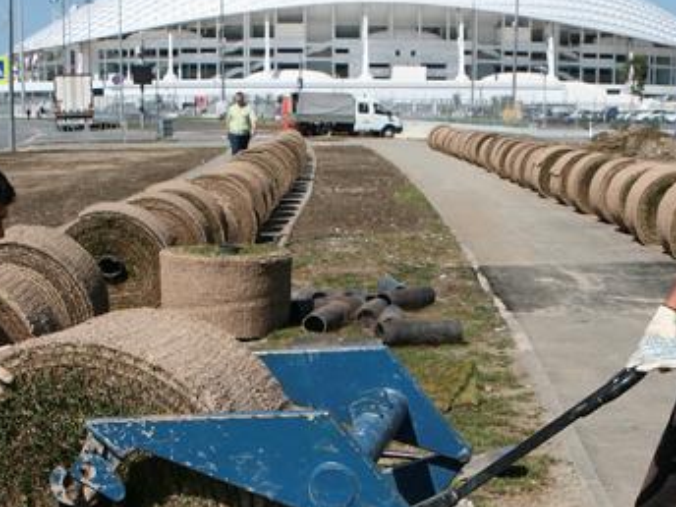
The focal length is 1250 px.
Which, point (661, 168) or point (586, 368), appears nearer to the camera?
point (586, 368)

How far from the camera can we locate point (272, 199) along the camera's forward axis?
19.4 m

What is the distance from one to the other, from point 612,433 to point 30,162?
33.8m

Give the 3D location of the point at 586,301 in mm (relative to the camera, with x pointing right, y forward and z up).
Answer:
(2429, 12244, -473)

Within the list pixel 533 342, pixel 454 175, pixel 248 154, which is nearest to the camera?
pixel 533 342

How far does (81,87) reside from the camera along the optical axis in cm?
7970

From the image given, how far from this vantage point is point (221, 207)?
13.6m

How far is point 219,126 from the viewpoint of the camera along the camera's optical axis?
7439 cm

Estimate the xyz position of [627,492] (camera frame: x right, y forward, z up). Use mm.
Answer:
(1451, 6224, -1195)

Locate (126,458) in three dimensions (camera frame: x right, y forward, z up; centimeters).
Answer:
(-65, 378, -63)

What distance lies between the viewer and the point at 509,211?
22.0 metres

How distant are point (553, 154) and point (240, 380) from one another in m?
22.0

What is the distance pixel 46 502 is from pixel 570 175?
19.0 meters

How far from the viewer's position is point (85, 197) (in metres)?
24.3

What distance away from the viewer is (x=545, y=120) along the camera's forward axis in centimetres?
7736

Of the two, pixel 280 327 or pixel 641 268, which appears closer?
pixel 280 327

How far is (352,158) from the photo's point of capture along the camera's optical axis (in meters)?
40.0

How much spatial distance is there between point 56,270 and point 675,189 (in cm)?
1013

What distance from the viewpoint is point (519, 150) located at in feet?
95.8

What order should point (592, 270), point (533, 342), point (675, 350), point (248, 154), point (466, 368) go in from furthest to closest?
point (248, 154) → point (592, 270) → point (533, 342) → point (466, 368) → point (675, 350)

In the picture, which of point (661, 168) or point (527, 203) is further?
point (527, 203)

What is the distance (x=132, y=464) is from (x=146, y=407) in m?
0.18

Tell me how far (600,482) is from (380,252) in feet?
30.1
